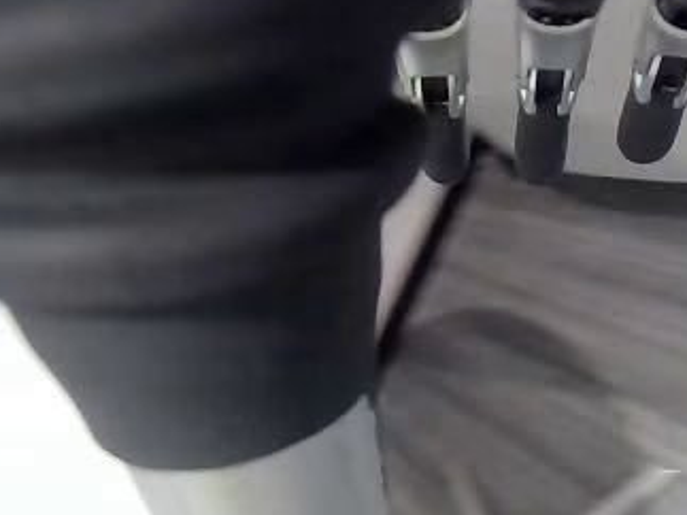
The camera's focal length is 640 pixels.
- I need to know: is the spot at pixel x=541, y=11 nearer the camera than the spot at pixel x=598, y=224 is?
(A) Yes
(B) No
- (A) Yes
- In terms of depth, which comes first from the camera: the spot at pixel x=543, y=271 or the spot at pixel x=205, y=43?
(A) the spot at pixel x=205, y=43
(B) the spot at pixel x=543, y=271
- (A) the spot at pixel x=205, y=43
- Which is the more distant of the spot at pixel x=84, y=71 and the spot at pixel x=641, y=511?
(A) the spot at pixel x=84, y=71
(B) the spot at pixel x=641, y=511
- (B) the spot at pixel x=641, y=511
